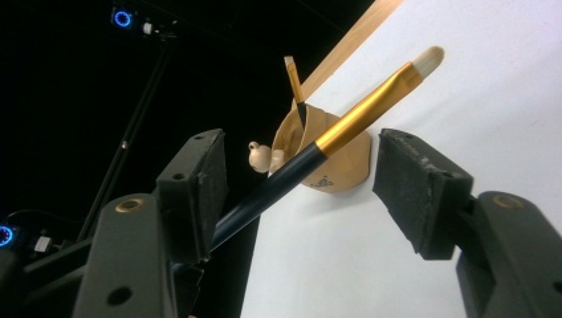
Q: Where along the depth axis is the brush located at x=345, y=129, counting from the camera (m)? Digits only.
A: 0.10
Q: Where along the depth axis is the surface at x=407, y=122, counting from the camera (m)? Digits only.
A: 0.25
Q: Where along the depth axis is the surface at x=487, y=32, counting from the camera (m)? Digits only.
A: 0.20
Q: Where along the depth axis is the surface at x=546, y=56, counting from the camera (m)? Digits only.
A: 0.16
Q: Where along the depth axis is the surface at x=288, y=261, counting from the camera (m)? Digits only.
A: 0.36
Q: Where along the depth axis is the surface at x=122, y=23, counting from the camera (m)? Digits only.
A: 1.10
